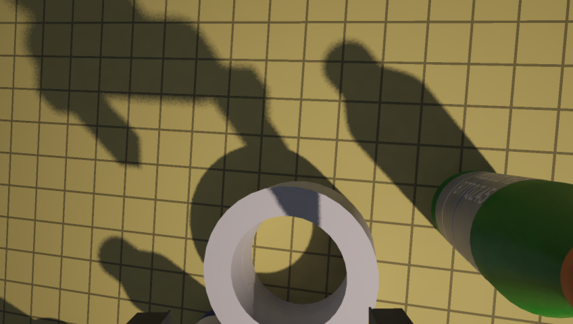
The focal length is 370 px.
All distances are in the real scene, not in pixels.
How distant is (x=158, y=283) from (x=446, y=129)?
0.257 meters

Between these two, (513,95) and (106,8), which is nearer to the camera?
(513,95)

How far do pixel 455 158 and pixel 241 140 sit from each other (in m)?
0.158

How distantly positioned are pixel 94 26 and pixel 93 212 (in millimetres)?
159

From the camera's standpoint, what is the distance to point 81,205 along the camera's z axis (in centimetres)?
32.0

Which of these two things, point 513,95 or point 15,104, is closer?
point 513,95

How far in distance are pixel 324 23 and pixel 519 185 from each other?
0.587ft

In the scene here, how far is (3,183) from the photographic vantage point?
1.101 ft

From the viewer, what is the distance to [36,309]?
1.087 ft

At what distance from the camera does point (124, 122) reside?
31.0 centimetres

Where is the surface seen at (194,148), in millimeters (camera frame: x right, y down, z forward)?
(-75, -11, 299)

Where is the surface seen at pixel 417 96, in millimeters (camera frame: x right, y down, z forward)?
(94, -47, 264)

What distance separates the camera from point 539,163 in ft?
0.820

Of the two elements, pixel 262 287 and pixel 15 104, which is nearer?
pixel 262 287

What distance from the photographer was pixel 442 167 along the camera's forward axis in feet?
0.860

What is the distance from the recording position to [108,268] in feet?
1.037

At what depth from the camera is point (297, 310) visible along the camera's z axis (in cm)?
27.2
